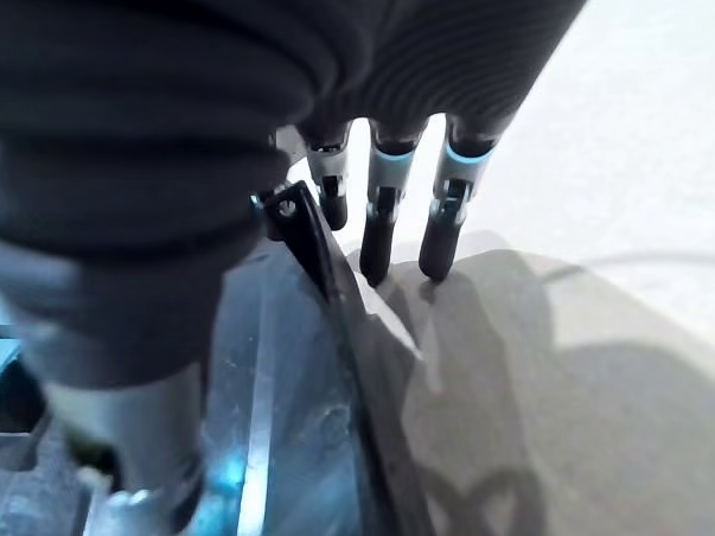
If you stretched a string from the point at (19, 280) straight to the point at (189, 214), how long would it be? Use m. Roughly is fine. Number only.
0.03
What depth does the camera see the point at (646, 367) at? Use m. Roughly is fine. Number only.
0.12
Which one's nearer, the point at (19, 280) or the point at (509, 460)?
point at (19, 280)
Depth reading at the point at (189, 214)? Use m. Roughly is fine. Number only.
0.06
